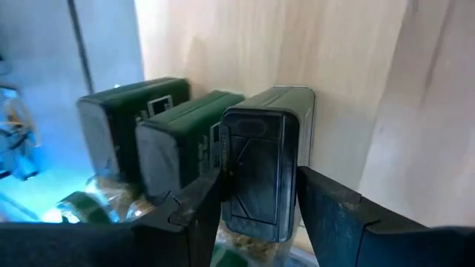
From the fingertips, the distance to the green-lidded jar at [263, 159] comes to 1.9 centimeters.
